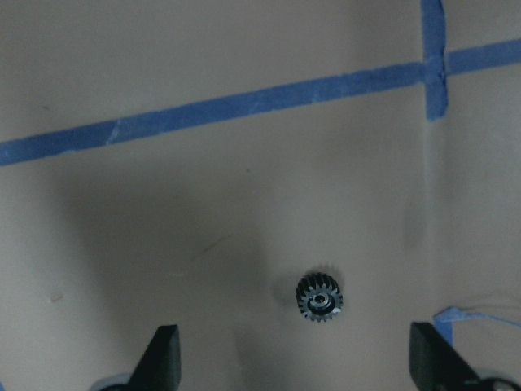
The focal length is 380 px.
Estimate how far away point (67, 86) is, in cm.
15.7
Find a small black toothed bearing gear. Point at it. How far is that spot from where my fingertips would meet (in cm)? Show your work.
Where the fingertips would meet: at (291, 332), depth ~ 16.0 cm
Small black toothed bearing gear: at (319, 296), depth ~ 19.0 cm
Ahead = object depth - fingertip depth = 19.0 - 16.0 = 3.0 cm
Right of the fingertips ~ 1.6 cm
Down from the fingertips ~ -0.7 cm
Straight-line distance = sqrt(ahead**2 + right**2 + down**2) = sqrt(3.0**2 + 1.6**2 + (-0.7)**2) = 3.5 cm
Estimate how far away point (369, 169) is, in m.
0.174
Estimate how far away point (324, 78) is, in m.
0.160
